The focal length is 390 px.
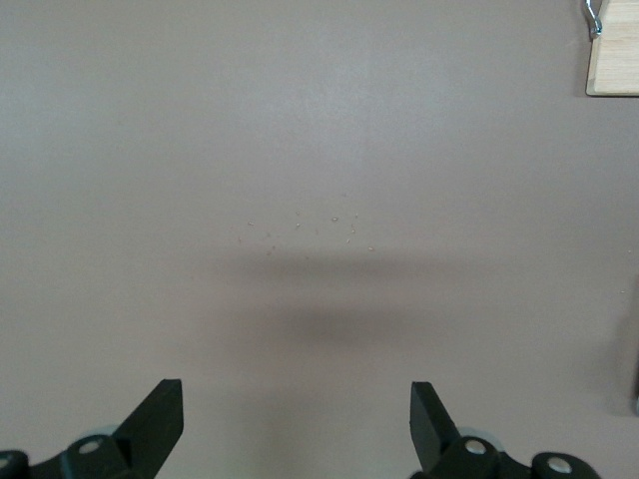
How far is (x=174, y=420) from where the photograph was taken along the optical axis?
14.4cm

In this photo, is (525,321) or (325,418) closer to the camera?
(525,321)

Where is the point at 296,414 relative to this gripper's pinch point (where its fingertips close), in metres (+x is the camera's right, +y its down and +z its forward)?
(-0.028, 0.184, 0.392)

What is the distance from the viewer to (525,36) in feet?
1.47

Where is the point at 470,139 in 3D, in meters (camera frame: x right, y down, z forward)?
(0.182, -0.128, 0.473)

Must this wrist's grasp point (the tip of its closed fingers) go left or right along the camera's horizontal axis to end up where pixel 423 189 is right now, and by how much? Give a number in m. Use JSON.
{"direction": "right", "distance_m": 0.138}

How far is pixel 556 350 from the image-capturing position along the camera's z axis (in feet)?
1.67

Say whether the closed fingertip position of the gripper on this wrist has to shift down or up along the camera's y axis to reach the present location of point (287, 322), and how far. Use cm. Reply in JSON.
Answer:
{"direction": "down", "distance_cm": 4.7}

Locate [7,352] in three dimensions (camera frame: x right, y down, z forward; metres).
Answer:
(-0.474, 0.164, 0.578)

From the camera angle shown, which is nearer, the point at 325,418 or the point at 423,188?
the point at 423,188

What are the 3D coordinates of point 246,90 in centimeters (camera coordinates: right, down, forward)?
(-9.6, -19.3, 48.5)

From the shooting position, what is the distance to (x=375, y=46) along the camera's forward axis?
463 mm

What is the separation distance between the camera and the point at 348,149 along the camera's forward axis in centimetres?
48.7

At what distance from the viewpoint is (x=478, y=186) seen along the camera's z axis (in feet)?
1.58

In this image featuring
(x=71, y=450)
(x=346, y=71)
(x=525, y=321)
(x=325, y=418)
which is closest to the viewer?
(x=71, y=450)

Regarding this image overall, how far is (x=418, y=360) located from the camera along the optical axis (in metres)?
0.53

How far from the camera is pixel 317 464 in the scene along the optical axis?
56.7 centimetres

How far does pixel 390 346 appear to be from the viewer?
1.727 feet

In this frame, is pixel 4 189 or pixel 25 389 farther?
pixel 25 389

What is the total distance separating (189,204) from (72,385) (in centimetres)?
33.9

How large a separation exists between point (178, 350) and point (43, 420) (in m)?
0.26

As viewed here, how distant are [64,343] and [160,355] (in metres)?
0.15

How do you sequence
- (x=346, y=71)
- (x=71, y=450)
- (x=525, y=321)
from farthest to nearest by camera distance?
(x=525, y=321), (x=346, y=71), (x=71, y=450)

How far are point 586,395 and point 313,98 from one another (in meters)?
0.53

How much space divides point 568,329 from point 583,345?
0.03m

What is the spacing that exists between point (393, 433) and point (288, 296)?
0.817 ft

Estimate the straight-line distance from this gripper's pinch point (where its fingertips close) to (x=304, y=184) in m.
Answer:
0.36
